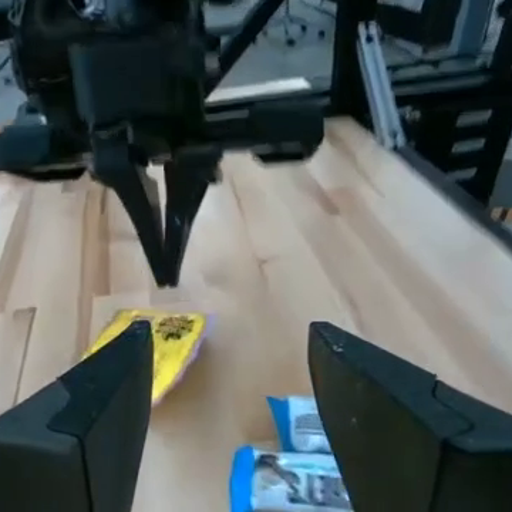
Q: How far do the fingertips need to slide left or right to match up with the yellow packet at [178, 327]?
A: 0.018 metres left
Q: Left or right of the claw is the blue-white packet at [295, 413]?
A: right
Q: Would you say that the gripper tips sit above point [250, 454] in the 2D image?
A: yes
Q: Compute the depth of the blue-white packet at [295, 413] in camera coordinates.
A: about 0.242 metres
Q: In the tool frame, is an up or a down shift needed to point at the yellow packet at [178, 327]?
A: down
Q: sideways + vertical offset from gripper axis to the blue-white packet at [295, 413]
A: 0.045 metres right / 0.103 metres down
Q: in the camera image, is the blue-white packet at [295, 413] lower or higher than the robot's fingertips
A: lower
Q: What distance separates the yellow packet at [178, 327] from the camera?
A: about 0.289 metres
